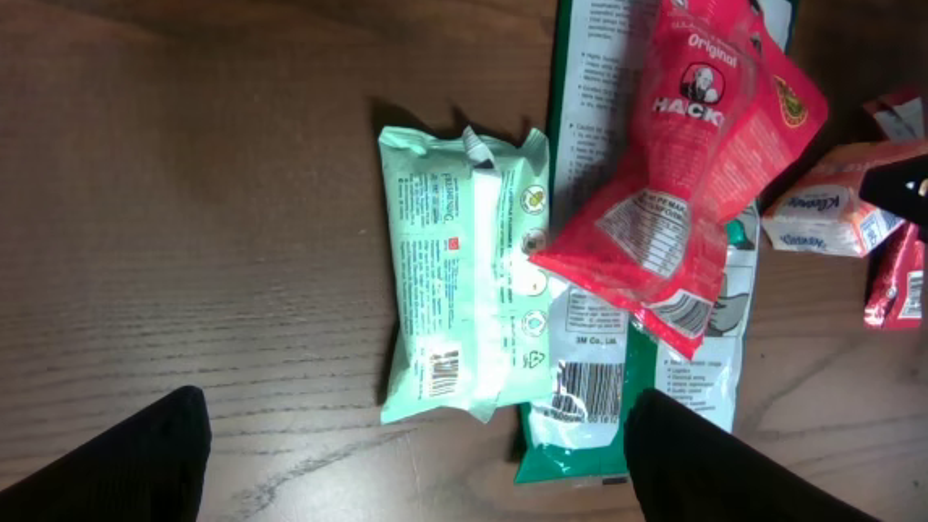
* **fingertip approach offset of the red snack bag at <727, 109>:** 14 cm
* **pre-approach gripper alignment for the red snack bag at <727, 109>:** right: 13 cm and up: 2 cm
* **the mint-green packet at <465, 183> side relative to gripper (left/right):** right
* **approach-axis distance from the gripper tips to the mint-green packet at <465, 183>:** 14 cm
